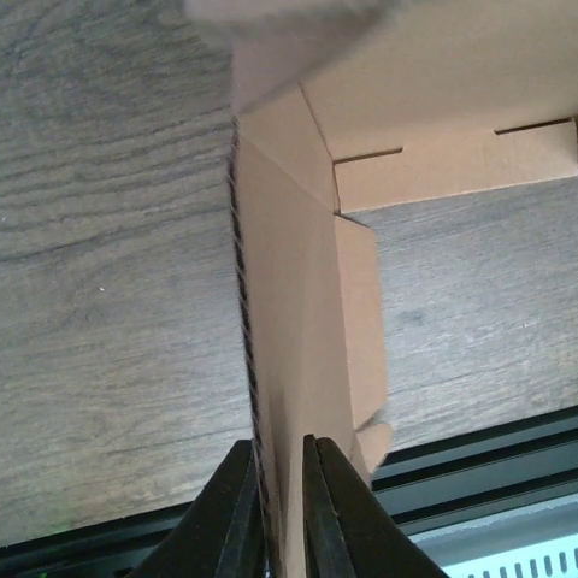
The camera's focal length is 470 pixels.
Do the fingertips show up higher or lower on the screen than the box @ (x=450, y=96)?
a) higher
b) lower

b)

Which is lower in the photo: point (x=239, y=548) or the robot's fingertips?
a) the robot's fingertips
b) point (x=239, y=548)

b)

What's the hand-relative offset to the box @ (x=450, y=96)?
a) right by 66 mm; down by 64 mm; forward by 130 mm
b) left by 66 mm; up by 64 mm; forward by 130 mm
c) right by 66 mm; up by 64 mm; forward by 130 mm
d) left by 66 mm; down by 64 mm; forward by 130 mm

c)

